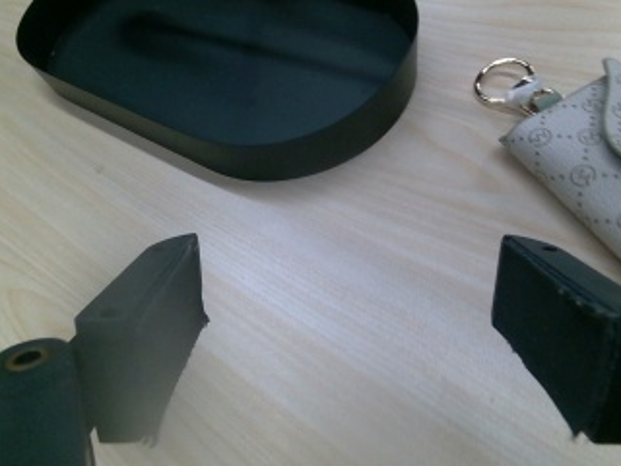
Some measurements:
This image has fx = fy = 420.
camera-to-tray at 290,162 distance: 20.7 cm.
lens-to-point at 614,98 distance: 17.1 cm.
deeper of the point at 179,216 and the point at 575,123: The point at 179,216.
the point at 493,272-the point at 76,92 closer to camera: The point at 493,272.
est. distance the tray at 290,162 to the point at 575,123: 12.6 cm.
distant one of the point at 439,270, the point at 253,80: The point at 253,80.
